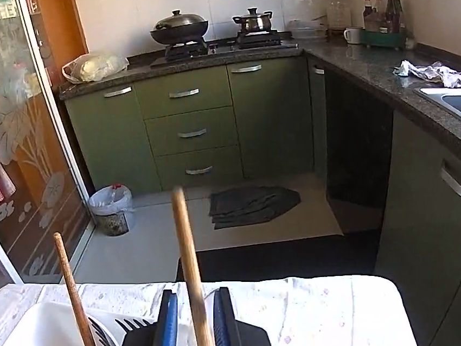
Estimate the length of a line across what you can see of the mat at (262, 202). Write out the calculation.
True size ≈ 51.4 cm
Edges: (209, 210), (300, 198)
Size in pixels = √((300 − 209)² + (210 − 198)²) = 92 px
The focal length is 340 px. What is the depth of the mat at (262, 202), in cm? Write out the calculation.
Depth = focal length × true size ÷ size in pixels = 340 × 51.4 ÷ 92 = 190.0 cm
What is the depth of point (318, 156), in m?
1.661
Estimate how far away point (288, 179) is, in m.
1.873
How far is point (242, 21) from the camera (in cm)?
157.1
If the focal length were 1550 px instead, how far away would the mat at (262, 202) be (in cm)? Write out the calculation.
Depth = focal length × true size ÷ size in pixels = 1550 × 51.4 ÷ 92 = 866.0 cm
